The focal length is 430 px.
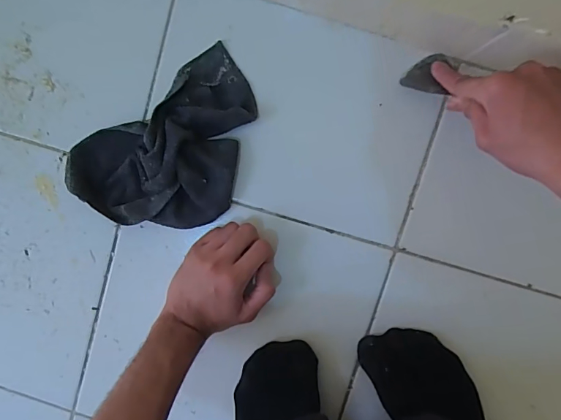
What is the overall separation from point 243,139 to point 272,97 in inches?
2.10

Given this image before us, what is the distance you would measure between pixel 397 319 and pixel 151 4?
0.43 meters

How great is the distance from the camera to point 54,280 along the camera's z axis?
1.581 feet

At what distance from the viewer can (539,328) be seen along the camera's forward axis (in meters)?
0.47

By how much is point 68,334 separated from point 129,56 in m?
0.33

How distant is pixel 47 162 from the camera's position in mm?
464

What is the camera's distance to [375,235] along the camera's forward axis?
466mm

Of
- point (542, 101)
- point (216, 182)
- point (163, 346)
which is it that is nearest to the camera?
point (542, 101)

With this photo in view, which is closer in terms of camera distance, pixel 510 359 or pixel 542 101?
pixel 542 101

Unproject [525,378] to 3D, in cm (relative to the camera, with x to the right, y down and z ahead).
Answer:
(25.6, 17.7, 47.4)

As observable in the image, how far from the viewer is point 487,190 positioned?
451 millimetres

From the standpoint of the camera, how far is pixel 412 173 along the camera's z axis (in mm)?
458

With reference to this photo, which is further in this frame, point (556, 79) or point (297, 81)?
point (297, 81)

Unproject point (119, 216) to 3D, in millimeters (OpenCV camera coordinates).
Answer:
(-175, 7, 454)

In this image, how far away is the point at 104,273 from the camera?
0.48m

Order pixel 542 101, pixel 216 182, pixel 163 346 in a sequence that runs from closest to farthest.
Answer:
pixel 542 101 → pixel 163 346 → pixel 216 182

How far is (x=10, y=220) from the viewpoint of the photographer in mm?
477

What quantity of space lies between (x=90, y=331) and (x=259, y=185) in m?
0.26

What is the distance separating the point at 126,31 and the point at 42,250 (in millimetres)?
267

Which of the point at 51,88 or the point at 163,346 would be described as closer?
the point at 163,346

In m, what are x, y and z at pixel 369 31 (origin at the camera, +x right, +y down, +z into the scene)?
(0.089, -0.179, 0.440)

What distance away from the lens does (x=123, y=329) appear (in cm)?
49.0

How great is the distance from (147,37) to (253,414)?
1.408 ft
